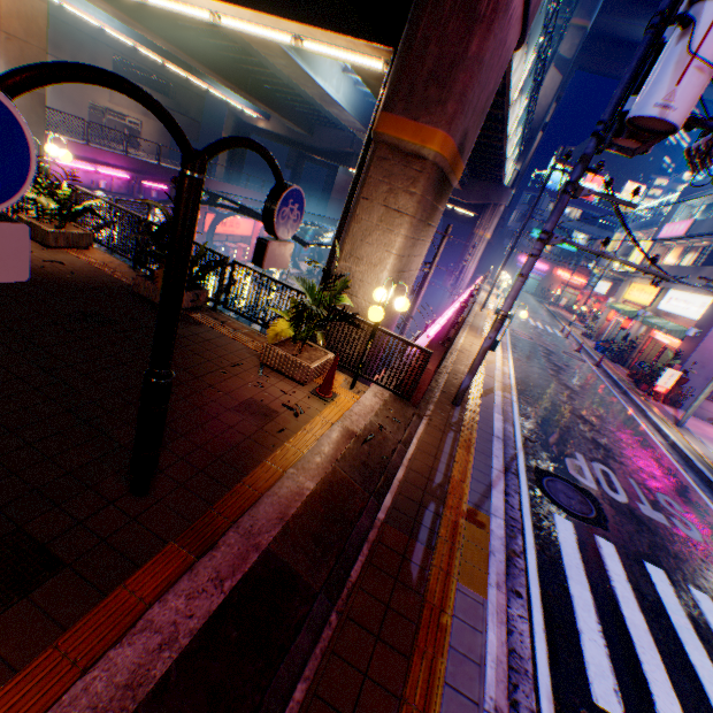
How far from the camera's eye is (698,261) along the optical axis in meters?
22.4

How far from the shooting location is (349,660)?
3155 millimetres

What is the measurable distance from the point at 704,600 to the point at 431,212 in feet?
28.2

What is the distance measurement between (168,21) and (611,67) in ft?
138

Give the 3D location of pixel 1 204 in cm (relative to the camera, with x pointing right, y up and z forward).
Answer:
(-162, 69, 168)

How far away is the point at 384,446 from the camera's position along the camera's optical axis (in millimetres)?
6089

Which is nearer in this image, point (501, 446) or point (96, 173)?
point (501, 446)

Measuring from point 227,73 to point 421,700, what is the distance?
1345 inches

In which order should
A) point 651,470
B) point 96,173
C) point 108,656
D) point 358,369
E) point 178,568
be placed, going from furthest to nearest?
point 96,173
point 651,470
point 358,369
point 178,568
point 108,656

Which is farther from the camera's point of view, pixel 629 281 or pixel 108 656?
pixel 629 281

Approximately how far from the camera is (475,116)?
25.9ft

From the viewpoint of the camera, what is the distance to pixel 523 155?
33264 mm

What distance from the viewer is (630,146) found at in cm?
721

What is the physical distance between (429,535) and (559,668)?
1.84m

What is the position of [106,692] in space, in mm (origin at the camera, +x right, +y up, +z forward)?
(-1581, -2129, 2291)

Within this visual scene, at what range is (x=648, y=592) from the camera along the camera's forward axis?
221 inches

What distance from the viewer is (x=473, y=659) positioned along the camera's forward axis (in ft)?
11.6

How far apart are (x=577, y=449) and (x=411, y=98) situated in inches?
360

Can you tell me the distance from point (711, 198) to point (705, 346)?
13.5 m

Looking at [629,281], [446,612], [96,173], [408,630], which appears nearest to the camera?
[408,630]

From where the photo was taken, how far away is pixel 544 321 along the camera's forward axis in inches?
1349

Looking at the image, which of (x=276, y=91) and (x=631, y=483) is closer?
(x=631, y=483)

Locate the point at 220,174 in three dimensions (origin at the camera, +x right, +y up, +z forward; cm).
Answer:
(-1634, 2185, 4439)
